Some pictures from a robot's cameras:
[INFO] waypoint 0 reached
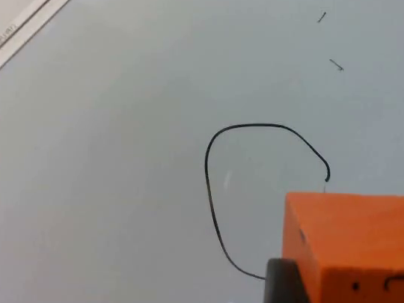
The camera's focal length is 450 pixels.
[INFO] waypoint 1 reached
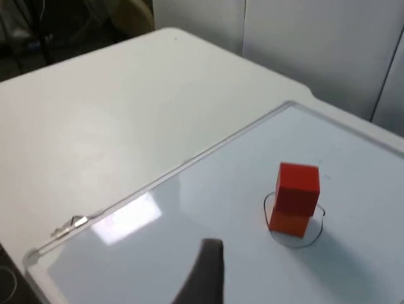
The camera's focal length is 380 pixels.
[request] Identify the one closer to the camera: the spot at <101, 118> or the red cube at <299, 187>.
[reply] The red cube at <299, 187> is in front.
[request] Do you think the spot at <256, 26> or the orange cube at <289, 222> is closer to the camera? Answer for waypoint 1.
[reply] The nearer one is the orange cube at <289, 222>.
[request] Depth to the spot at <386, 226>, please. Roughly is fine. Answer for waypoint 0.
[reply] Depth: 110mm.
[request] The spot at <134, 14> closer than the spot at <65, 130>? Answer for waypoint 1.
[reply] No
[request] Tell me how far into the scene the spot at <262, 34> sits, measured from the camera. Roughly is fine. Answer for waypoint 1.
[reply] It's roughly 963mm from the lens.
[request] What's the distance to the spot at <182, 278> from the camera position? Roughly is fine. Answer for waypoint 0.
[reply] The spot at <182, 278> sits about 294mm away.
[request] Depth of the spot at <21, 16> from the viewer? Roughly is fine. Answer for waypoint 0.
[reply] 330mm from the camera.
